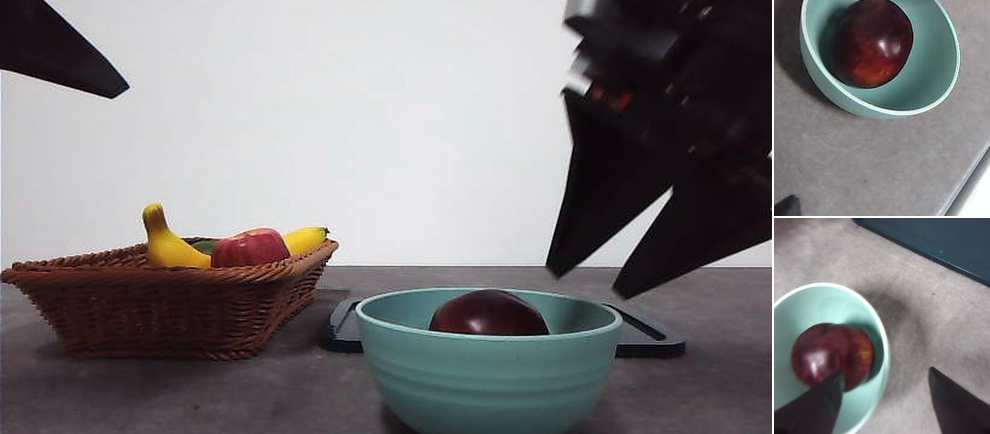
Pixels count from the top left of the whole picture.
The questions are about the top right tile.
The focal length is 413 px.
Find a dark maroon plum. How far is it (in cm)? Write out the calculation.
Location: (872, 42)
Edge pixels: (837, 31), (909, 55)
Size in pixels = sqrt((909 - 837)^2 + (55 - 31)^2) = 76 px
Actual size: about 5.3 cm
Distance = focal length * actual size / size in pixels = 413 * 5.3 / 76 = 28.8 cm
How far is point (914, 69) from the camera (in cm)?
33.4
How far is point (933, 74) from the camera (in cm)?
32.2
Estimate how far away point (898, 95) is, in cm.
32.2
